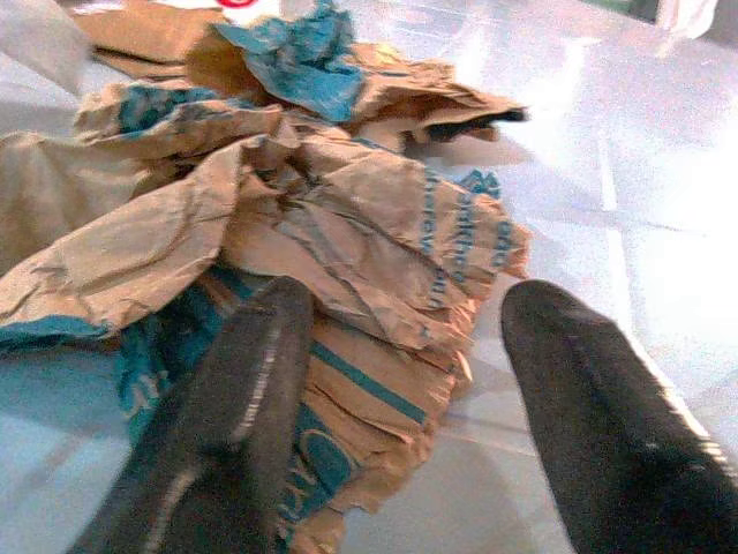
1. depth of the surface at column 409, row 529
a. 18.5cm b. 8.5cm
b.
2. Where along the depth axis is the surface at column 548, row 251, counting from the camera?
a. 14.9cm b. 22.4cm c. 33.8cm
a.
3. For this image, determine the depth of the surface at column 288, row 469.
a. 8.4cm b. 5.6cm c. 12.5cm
a.
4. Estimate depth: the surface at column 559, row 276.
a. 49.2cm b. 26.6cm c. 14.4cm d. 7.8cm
c.
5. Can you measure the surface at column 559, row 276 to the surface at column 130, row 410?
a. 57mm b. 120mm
b.
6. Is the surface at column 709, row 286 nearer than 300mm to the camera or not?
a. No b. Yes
b.
